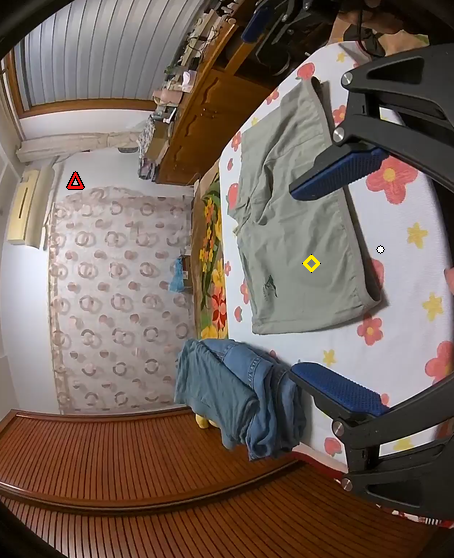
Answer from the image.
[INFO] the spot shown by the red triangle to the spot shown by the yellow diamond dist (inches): 98
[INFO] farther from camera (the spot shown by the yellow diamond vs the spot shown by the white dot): spot shown by the yellow diamond
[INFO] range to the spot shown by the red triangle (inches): 70
